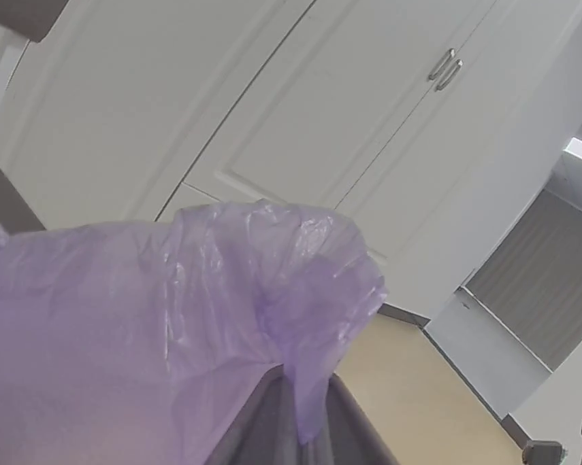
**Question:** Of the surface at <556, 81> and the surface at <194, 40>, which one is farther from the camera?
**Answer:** surface at <556, 81>

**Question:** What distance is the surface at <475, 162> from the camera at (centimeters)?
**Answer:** 107.6

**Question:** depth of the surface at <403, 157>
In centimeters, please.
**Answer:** 94.3

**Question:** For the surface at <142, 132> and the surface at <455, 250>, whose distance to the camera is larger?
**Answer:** surface at <455, 250>

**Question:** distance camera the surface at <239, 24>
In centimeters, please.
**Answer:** 59.9

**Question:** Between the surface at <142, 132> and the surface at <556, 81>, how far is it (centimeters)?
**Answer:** 243.7

